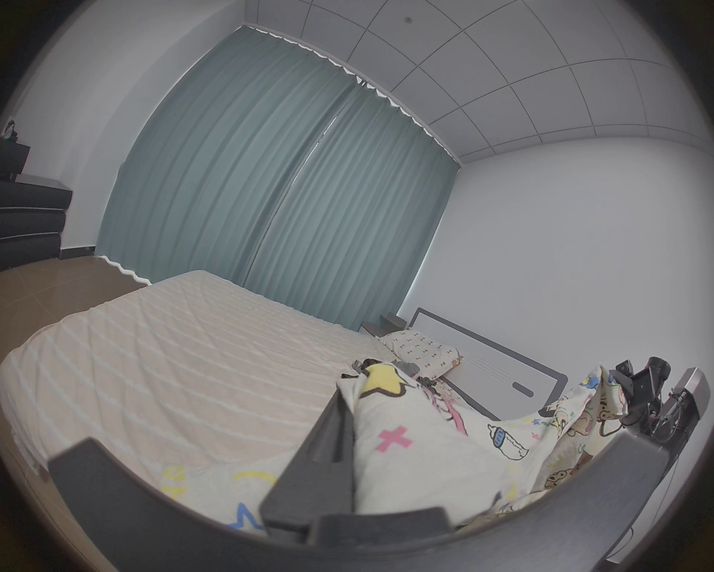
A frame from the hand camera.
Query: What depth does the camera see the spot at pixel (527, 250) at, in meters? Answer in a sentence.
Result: The spot at pixel (527, 250) is at a depth of 1.174 m.
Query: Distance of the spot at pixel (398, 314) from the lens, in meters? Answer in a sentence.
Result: Relative to the camera, the spot at pixel (398, 314) sits at a depth of 2.259 m.
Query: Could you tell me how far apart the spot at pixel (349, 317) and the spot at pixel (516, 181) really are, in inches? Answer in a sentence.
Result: The distance separating the spot at pixel (349, 317) and the spot at pixel (516, 181) is roughly 88.1 in.
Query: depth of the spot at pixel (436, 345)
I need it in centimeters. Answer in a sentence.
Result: Relative to the camera, the spot at pixel (436, 345) sits at a depth of 149.3 cm.
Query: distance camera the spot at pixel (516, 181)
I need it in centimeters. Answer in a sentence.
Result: The spot at pixel (516, 181) has a depth from the camera of 141.3 cm.
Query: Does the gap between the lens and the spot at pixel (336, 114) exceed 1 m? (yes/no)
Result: Yes
